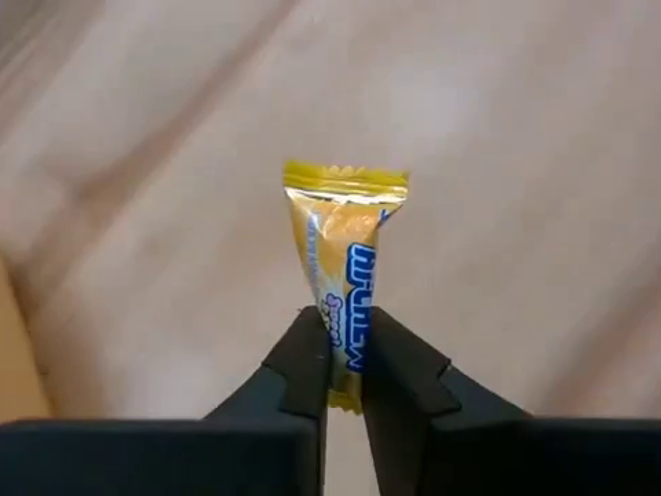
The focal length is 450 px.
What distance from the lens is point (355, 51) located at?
203mm

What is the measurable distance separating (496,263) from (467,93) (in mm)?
86

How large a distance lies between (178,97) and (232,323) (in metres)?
0.106

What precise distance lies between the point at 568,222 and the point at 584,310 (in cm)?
5.0

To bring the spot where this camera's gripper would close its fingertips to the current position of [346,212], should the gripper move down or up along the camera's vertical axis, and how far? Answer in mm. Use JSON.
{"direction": "up", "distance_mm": 27}

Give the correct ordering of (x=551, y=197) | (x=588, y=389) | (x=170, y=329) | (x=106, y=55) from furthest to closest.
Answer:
(x=588, y=389), (x=551, y=197), (x=170, y=329), (x=106, y=55)

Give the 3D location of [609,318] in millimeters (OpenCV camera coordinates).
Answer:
(151, 39, 249)

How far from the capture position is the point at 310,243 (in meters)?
0.087

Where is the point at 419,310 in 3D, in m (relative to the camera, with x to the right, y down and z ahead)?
(0.044, 0.032, 0.228)

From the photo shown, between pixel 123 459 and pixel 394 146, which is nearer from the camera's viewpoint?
pixel 123 459

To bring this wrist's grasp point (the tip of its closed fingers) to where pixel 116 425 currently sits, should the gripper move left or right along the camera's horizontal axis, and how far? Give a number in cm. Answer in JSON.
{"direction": "left", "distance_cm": 2.1}

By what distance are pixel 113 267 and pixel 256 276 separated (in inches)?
2.57

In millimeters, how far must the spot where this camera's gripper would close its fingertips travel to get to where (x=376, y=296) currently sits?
115

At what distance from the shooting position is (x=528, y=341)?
0.795 ft

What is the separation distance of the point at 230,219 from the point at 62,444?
0.575ft

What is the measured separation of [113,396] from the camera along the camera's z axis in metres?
0.207

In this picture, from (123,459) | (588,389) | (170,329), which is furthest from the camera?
(588,389)

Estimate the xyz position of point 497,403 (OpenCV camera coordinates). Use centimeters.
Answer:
(2.3, 2.2, 6.4)

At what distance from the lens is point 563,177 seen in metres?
0.231

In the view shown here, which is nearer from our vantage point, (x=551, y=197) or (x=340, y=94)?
(x=340, y=94)

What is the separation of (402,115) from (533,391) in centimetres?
16.5

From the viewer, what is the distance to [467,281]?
23.1cm

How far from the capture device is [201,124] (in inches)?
7.69

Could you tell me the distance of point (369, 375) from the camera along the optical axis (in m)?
0.086

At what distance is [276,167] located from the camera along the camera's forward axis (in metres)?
0.204

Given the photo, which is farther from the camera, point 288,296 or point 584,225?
point 584,225

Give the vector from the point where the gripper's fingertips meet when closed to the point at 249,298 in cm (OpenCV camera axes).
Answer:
(-4.3, 0.4, 10.2)
